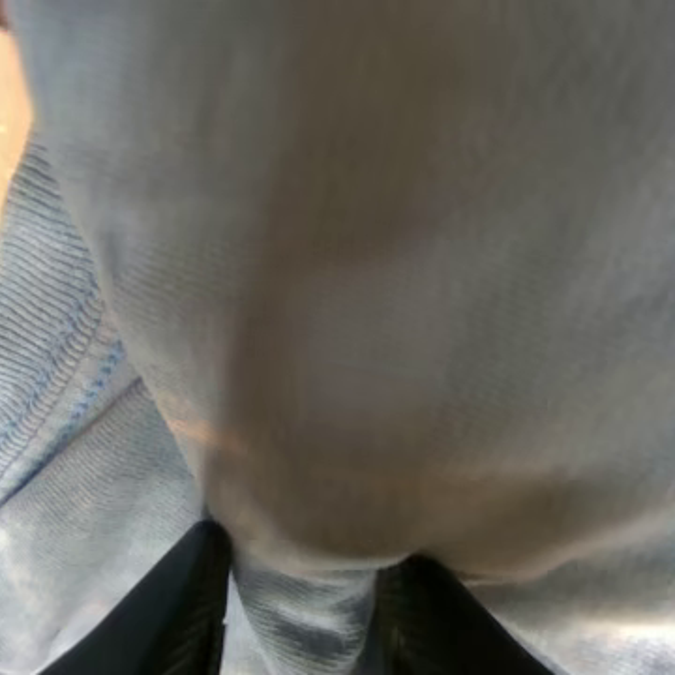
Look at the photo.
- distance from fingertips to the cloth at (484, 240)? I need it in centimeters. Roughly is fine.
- Something like 6 cm.
